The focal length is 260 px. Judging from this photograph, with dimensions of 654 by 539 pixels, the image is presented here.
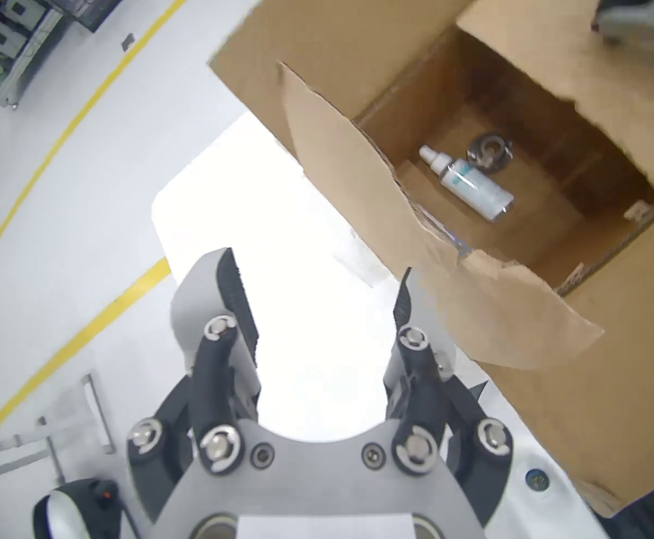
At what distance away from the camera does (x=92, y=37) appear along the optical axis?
1730mm

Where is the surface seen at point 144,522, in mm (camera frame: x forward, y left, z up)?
(1258, 989, -1371)

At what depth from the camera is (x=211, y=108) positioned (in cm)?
129.1

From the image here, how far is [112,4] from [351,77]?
2.758m

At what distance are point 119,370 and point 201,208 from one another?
141.3 cm

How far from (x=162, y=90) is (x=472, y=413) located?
77.98 inches

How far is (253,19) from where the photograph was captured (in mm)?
199

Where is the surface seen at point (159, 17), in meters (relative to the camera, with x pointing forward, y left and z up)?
(1.499, 1.053, 1.590)

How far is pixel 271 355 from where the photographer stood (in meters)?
0.441

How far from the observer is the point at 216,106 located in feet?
4.210

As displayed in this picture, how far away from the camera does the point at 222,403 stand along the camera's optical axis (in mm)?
69

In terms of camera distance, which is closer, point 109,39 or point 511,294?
point 511,294

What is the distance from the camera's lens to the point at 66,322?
1546 mm

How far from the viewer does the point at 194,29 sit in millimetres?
1389

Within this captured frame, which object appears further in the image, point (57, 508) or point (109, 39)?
point (109, 39)

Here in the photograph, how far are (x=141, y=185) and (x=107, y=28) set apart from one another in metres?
1.424

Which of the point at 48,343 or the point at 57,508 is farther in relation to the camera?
the point at 48,343
